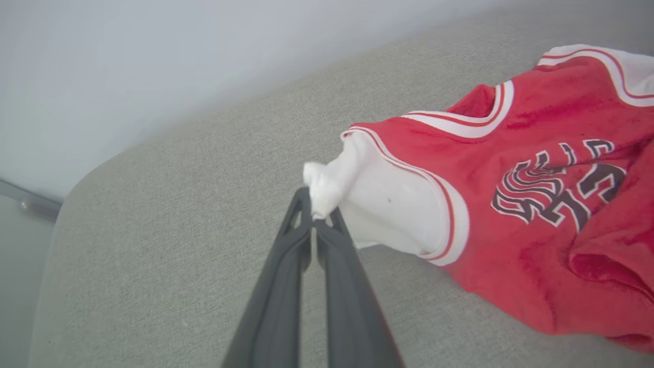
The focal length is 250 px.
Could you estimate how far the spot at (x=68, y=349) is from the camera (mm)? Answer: 231 mm.
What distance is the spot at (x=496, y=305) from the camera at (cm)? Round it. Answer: 19 cm.
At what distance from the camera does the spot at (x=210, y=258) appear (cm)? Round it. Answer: 24 cm.
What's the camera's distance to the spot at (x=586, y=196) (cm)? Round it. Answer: 21 cm.
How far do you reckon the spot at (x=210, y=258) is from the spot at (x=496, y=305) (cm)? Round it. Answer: 25 cm.
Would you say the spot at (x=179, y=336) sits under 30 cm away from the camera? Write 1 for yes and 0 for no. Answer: 1
